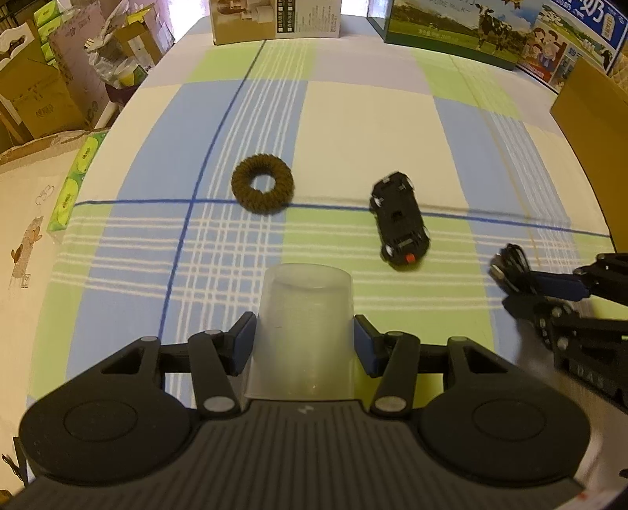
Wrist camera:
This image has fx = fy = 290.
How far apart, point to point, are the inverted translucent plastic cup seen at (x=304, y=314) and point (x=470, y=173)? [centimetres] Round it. about 21 cm
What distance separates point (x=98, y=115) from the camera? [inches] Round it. about 30 in
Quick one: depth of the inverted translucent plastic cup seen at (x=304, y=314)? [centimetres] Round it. about 14 cm
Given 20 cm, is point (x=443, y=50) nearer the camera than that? no
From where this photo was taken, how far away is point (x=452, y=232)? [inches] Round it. about 8 in
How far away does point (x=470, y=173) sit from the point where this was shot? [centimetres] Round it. about 24 cm
